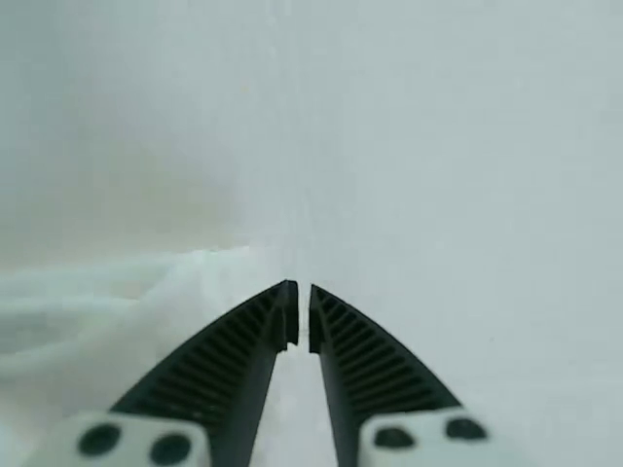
How far is point (589,286) from point (192,39), in meters? Digits only.
Answer: 0.181
Checking: how far is point (192,39) from my camera right now, in meters? Digits only.
Answer: 0.163
What's the depth of point (606,94) in this frame, in meters? Digits only.
Answer: 0.163
